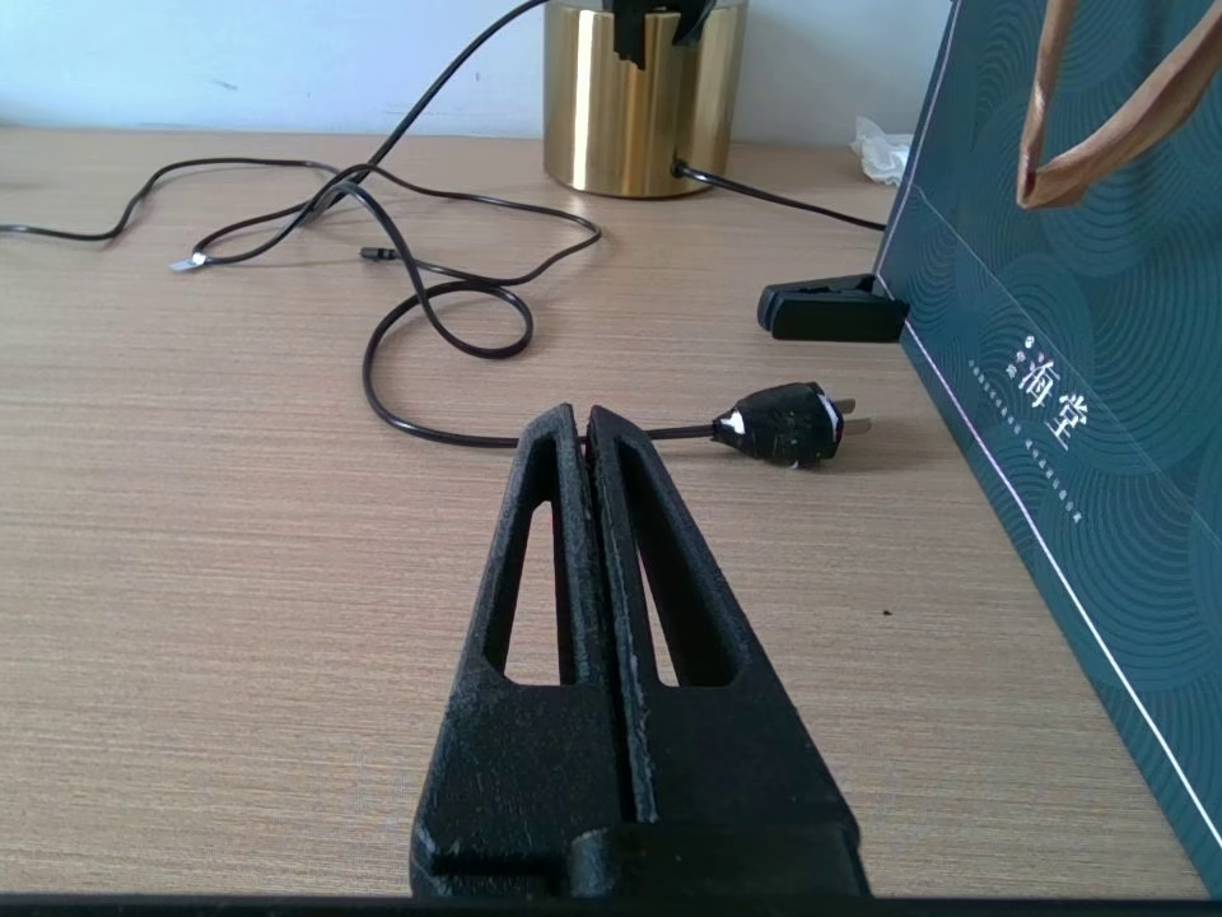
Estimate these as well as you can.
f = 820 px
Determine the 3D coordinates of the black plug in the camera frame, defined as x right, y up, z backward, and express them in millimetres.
(98, 13, -295)

